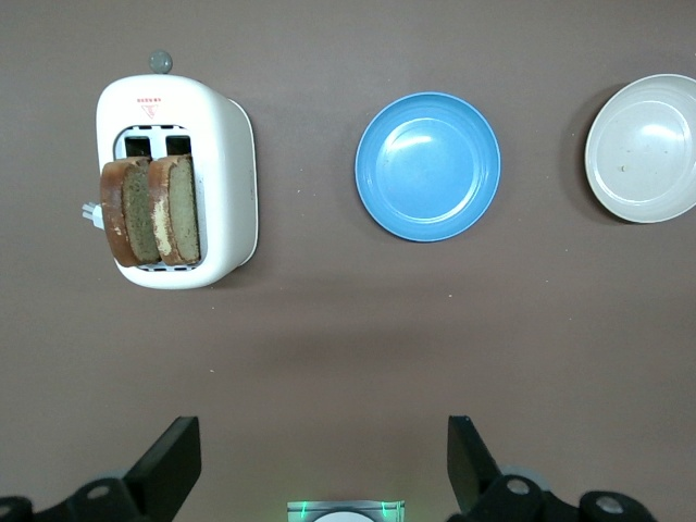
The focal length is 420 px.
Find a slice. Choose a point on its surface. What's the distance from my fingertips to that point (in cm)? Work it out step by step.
Where the fingertips would meet: at (325, 425), depth ≈ 16.4 cm
Slice: at (170, 174), depth ≈ 37.7 cm
Ahead = object depth - fingertip depth = 37.7 - 16.4 = 21.3 cm
Right of the fingertips ≈ -15.3 cm
Down from the fingertips ≈ -14.4 cm
Distance = sqrt(ahead^2 + right^2 + down^2) = sqrt(21.3^2 + (-15.3)^2 + (-14.4)^2) = 29.9 cm
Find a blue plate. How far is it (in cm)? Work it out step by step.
Pixel: (429, 152)
Opposite edges: (427, 92), (427, 240)
Apparent span = 240 - 92 = 148 px
Physical span ≈ 19.7 cm
Depth = focal length * physical span / apparent span = 420 * 19.7 / 148 = 55.9 cm
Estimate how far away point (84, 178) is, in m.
0.583
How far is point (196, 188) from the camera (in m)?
0.435
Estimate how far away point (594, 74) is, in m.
0.572
